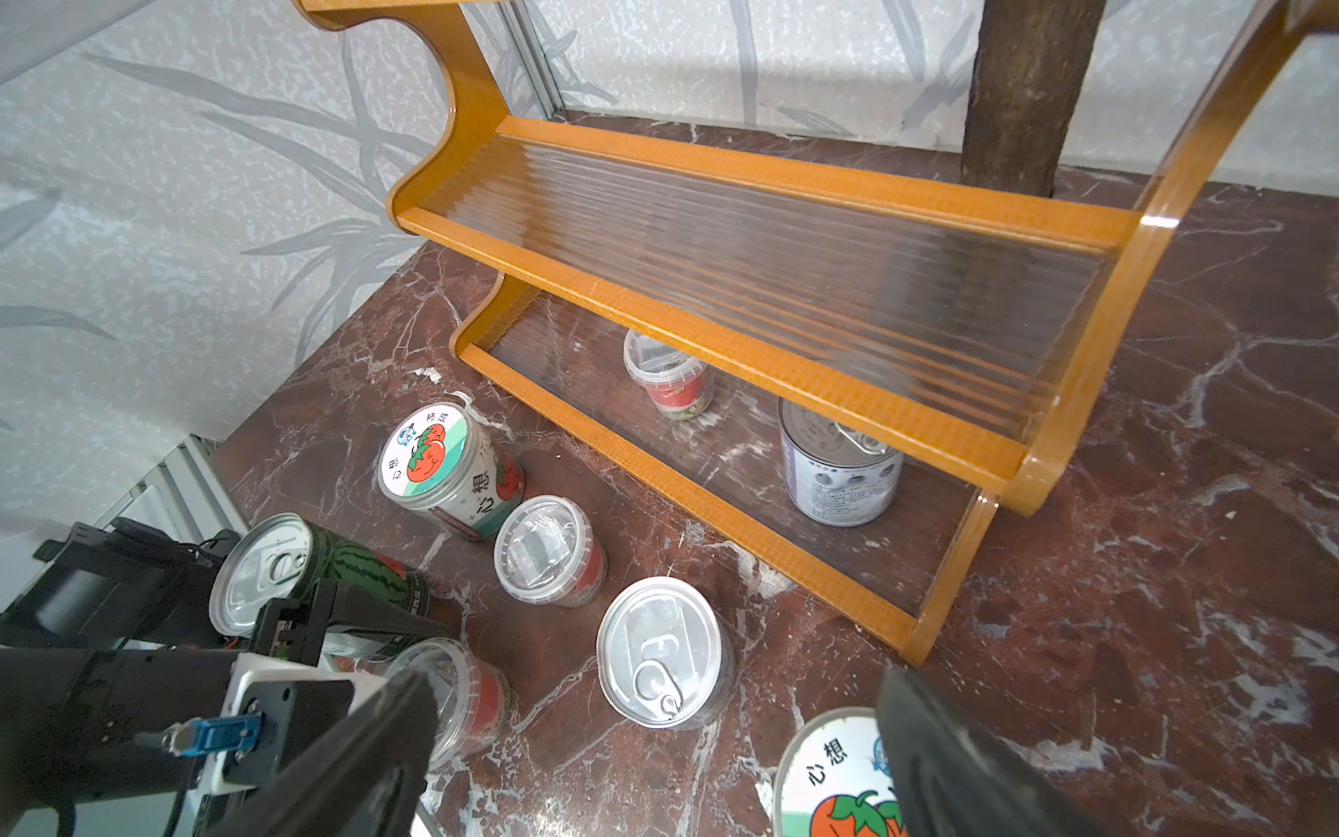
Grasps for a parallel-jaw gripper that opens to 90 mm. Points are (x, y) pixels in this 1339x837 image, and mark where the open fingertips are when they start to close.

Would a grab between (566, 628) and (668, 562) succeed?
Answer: No

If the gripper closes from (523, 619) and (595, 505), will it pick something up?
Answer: Yes

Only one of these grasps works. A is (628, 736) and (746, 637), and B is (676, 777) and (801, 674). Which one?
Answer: A

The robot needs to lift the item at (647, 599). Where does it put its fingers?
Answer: [[638, 735], [702, 585]]

